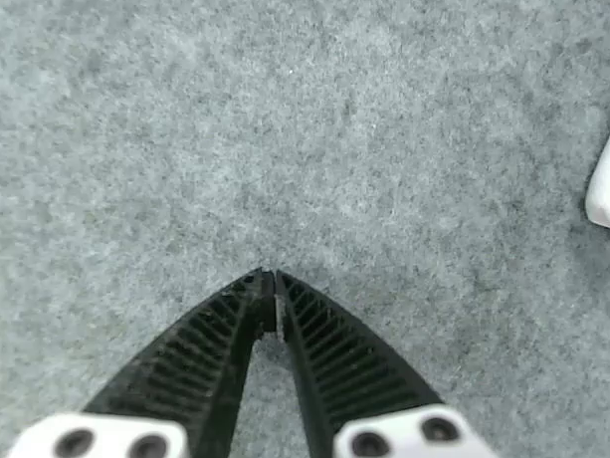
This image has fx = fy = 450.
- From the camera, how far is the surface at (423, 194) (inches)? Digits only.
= 5.8
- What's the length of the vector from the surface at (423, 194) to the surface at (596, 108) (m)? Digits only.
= 0.071
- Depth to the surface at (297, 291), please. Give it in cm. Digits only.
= 12.2
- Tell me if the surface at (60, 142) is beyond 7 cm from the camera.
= yes
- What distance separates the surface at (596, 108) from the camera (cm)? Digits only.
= 15.7
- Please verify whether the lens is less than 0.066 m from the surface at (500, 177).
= no
